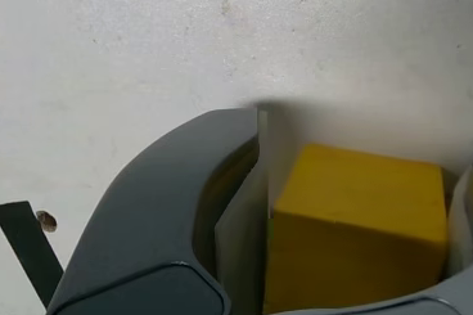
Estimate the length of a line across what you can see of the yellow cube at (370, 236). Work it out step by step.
Physical size ≈ 3.8 cm
Endpoints: (272, 227), (446, 244)
Size in the image = sqrt((446 - 272)^2 + (244 - 227)^2) = 175 px
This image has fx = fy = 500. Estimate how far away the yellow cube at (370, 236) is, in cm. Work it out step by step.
Depth = focal length * physical size / size in the image = 500 * 3.8 / 175 = 10.9 cm
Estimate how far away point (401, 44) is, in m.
0.125
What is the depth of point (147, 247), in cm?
8.1
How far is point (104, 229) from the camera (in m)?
0.085
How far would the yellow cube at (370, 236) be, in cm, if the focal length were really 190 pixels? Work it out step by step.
Depth = focal length * physical size / size in the image = 190 * 3.8 / 175 = 4.1 cm
